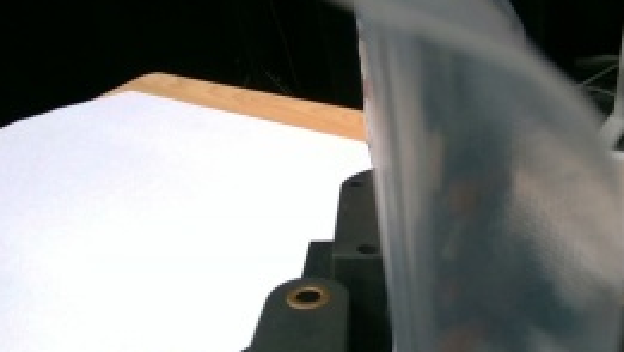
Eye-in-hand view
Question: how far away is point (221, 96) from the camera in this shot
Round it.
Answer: 0.60 metres.

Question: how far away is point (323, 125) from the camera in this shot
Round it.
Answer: 0.48 metres.

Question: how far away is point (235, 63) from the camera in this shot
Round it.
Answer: 1.70 metres.

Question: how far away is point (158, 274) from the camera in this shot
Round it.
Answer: 0.35 metres.

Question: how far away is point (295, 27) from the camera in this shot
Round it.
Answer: 1.60 metres.

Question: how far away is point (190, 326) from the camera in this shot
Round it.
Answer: 0.30 metres.

